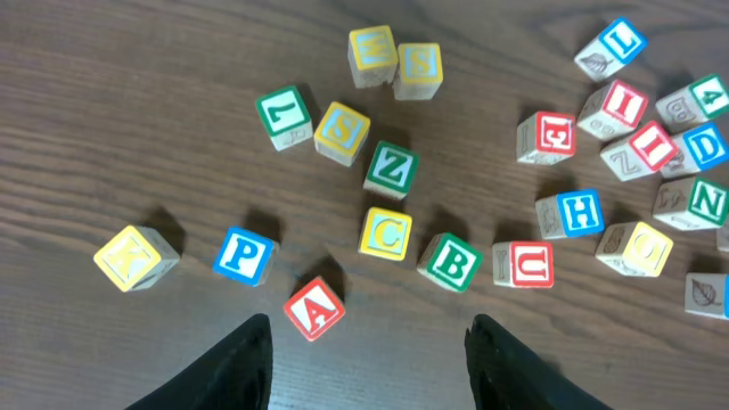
> Please estimate the fingertips' distance from the blue block seen at column 581, row 211. Round it.
22 centimetres
